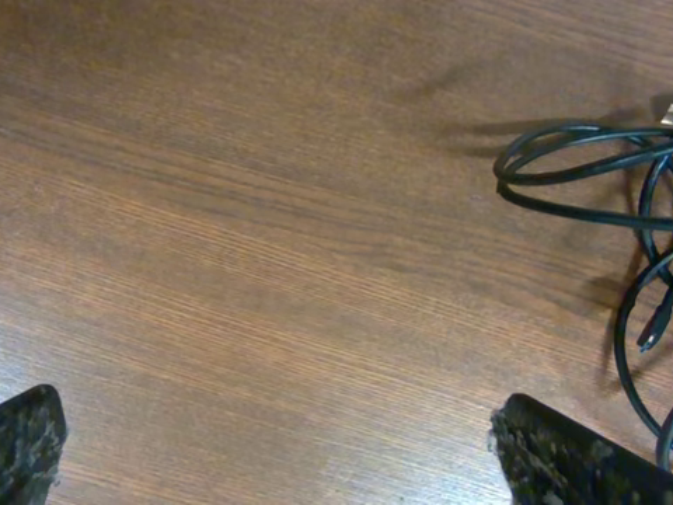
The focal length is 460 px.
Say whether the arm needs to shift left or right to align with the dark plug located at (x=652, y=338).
Right
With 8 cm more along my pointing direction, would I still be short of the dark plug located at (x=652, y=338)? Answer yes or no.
Yes
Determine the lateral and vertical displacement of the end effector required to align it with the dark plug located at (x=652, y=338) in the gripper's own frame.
Right by 22.7 cm / down by 10.0 cm
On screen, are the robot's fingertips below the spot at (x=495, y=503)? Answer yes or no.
No
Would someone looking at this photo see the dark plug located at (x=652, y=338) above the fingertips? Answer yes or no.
Yes
